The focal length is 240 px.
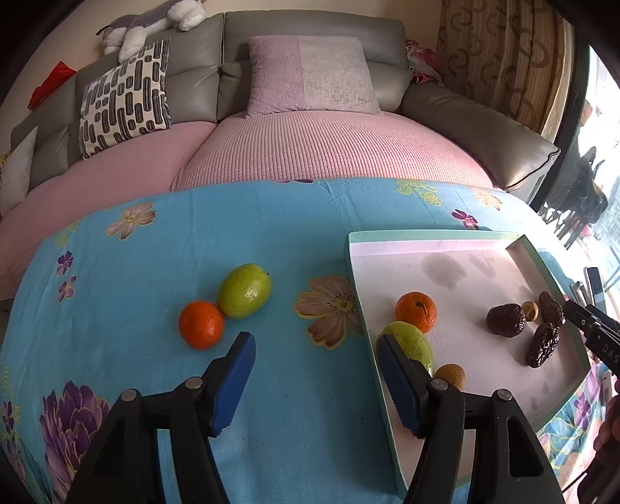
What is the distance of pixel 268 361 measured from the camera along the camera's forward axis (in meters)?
0.173

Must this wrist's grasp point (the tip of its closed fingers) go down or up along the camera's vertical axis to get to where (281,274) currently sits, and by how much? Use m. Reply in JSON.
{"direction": "up", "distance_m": 0.034}

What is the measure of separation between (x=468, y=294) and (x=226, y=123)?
29.09 inches

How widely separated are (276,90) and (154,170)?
1.319 feet

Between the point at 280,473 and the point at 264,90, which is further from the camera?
the point at 264,90

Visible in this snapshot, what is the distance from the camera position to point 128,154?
432 millimetres

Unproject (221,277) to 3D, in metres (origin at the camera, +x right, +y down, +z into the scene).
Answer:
(-0.090, 0.003, 0.219)

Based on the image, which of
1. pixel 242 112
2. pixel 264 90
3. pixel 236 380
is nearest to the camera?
pixel 236 380

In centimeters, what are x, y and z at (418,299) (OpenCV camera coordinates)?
(8.4, 2.1, 17.9)

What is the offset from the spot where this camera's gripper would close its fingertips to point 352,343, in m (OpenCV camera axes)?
(0.032, 0.022, 0.056)

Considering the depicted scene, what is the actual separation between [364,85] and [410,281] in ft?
2.211

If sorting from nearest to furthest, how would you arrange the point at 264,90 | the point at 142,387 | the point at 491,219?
the point at 142,387 → the point at 491,219 → the point at 264,90

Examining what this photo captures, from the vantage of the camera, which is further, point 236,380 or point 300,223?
point 300,223

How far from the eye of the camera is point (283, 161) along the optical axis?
380 millimetres

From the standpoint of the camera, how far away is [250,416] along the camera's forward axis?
0.144 metres

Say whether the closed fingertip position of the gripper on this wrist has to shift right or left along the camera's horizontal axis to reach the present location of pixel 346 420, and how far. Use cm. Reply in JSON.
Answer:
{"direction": "right", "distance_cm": 2.3}

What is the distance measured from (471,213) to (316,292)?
293 millimetres

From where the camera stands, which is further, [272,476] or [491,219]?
[491,219]

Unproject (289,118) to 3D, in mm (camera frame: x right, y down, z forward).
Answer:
(-63, -396, 515)

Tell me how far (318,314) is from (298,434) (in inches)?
3.99

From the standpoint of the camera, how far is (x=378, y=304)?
0.207m

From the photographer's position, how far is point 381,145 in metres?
0.427

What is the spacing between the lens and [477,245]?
257 millimetres

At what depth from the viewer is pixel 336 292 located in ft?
0.716

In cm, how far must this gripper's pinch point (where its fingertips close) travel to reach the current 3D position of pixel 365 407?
7.8

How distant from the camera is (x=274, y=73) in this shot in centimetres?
50.8

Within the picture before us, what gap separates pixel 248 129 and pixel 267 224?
37.5 cm
